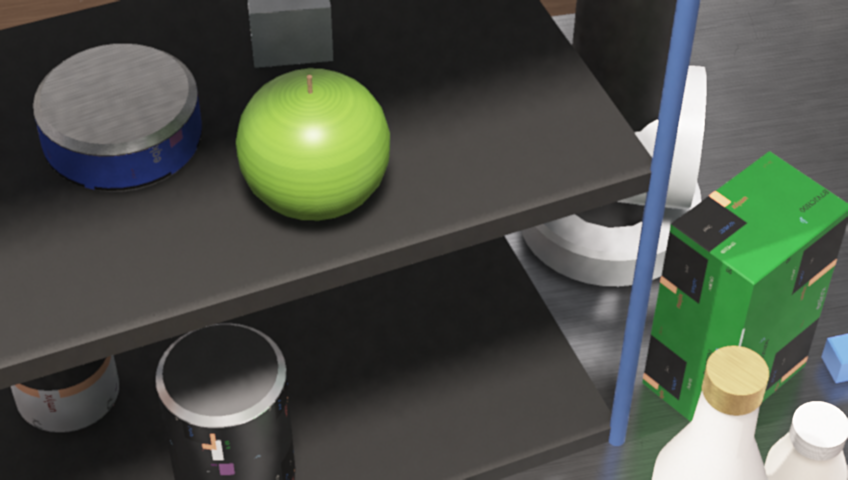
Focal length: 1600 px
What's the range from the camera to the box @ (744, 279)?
36.2 inches

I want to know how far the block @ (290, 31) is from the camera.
34.8 inches

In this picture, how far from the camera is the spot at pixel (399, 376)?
41.2 inches

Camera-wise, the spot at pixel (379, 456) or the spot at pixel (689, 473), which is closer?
The spot at pixel (689, 473)

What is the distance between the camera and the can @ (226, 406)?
35.2 inches

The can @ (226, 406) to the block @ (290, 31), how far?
8.3 inches

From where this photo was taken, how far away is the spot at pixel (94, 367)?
38.7 inches

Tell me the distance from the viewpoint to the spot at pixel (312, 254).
31.8 inches

